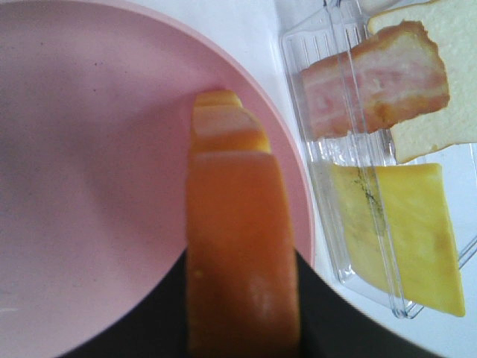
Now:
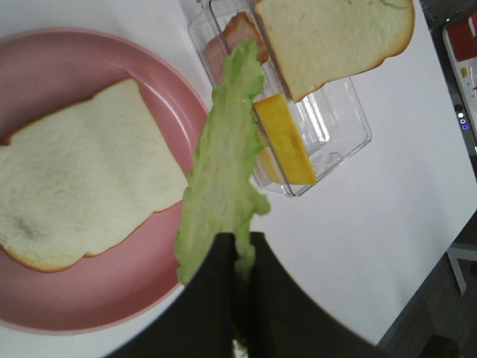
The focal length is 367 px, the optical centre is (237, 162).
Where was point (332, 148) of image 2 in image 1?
hidden
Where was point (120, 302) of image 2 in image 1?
out of view
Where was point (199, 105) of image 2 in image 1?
[291, 157]
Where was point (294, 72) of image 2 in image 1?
[407, 122]
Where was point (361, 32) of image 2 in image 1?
out of view
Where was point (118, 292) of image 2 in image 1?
out of view
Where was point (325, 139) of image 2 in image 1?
hidden
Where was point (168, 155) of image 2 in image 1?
hidden
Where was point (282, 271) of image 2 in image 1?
on the gripper
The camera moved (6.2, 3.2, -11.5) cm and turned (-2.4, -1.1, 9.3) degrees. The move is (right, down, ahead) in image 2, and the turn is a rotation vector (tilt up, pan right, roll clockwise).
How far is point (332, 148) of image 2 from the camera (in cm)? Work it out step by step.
Same point in image 1: hidden, so can't triangulate
Depth: about 41.1 cm
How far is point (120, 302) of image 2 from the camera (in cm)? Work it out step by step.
Same point in image 1: out of view, so can't triangulate
Depth: about 27.2 cm
